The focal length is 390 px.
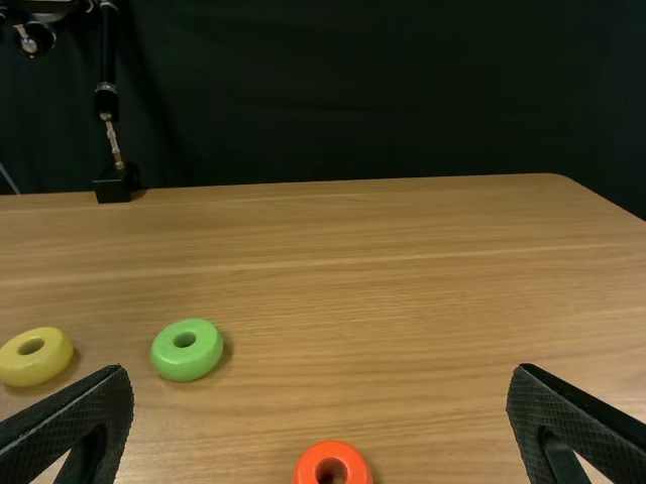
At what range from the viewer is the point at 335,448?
220mm

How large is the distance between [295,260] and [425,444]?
9.04 inches

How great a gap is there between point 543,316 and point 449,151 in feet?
1.379

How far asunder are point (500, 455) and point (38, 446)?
25.2 cm

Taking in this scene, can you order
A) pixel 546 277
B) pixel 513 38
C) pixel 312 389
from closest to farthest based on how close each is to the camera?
pixel 312 389
pixel 546 277
pixel 513 38

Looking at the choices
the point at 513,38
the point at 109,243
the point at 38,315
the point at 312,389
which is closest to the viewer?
the point at 312,389

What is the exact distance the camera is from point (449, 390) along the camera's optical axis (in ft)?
0.911

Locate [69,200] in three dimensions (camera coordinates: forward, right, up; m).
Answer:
(0.571, -0.364, 0.064)

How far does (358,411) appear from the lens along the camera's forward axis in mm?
264

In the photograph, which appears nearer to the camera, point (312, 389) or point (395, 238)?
point (312, 389)

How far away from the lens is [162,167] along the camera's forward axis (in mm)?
704

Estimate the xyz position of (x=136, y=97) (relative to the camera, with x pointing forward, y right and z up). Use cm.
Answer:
(64.5, -29.8, 24.4)

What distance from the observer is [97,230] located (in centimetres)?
49.0

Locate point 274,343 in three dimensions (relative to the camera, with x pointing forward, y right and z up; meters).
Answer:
(0.320, -0.035, -0.081)

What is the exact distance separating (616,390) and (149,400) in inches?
13.01

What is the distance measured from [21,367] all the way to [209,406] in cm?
13.8

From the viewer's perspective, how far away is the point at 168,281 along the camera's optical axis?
0.394 meters

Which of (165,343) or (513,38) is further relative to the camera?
(513,38)

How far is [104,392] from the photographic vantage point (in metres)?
0.084

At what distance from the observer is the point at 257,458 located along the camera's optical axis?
237mm

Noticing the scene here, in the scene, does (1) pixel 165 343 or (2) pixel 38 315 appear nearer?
(1) pixel 165 343

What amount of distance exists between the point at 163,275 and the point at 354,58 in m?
0.451

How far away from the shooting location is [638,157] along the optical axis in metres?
0.706
